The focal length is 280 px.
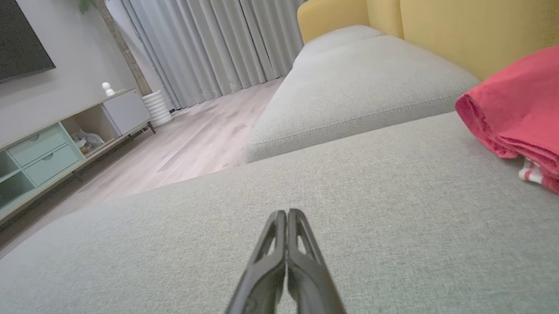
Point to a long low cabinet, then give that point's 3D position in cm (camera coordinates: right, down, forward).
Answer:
[39, 159], at (-155.3, 1.3, 183.2)

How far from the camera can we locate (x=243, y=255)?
23.9cm

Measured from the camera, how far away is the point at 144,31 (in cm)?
364.8

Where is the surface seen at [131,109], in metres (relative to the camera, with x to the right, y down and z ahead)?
(-1.395, -0.440, 2.776)

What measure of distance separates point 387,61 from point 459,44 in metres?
0.177

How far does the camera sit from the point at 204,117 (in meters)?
2.938

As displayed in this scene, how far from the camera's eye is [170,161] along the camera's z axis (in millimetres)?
1941

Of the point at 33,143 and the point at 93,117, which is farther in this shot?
the point at 93,117

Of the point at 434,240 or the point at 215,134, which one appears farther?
the point at 215,134

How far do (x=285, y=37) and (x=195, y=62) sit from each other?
1161mm

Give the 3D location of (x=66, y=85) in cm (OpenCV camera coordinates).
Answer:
(-182.0, -61.1, 250.6)

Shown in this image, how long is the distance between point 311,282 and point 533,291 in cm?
16.0

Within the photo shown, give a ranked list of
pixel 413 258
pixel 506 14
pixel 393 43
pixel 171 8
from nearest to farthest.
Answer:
pixel 413 258
pixel 506 14
pixel 393 43
pixel 171 8

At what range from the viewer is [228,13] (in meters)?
3.437

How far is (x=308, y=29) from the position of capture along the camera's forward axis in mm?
2766

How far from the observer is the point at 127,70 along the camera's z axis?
3259 mm

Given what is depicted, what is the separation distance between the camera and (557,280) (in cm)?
14.3

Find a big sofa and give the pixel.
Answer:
[352,70]

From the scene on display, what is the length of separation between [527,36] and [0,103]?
277.7 cm
